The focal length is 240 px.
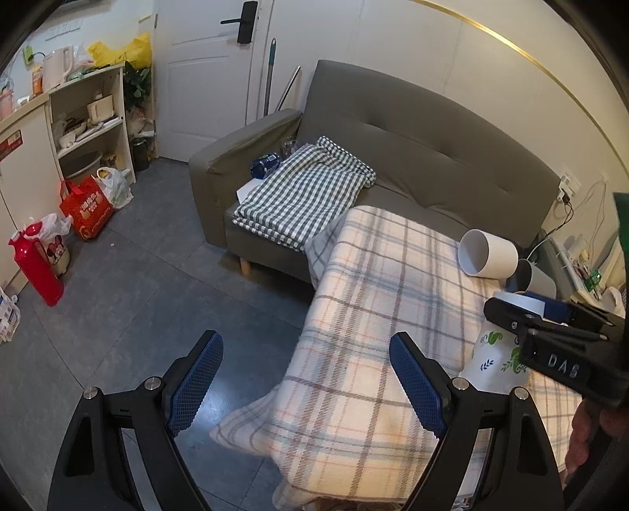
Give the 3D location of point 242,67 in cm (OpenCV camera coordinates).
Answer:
(-31.2, -100.2, 86.0)

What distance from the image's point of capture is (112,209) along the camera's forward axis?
37.86 inches

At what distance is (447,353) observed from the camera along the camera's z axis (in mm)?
226

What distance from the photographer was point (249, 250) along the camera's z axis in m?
0.72

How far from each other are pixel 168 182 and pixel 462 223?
1606 millimetres

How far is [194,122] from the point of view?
1.17 m

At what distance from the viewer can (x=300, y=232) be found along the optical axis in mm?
595

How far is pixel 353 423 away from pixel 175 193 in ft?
4.57

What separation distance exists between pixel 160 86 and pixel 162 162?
586 millimetres

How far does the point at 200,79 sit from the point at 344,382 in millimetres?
1527

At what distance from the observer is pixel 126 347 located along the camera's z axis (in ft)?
2.01

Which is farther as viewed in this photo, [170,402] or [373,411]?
[373,411]

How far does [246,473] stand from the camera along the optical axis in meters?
0.47

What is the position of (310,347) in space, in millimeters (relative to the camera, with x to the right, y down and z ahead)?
(4, 71, 211)

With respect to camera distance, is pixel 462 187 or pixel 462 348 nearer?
pixel 462 348

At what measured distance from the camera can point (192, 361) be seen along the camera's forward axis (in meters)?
0.08

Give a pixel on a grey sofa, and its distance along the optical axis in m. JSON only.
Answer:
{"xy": [413, 134], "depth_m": 0.748}

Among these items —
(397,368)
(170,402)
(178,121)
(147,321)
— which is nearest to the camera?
(170,402)
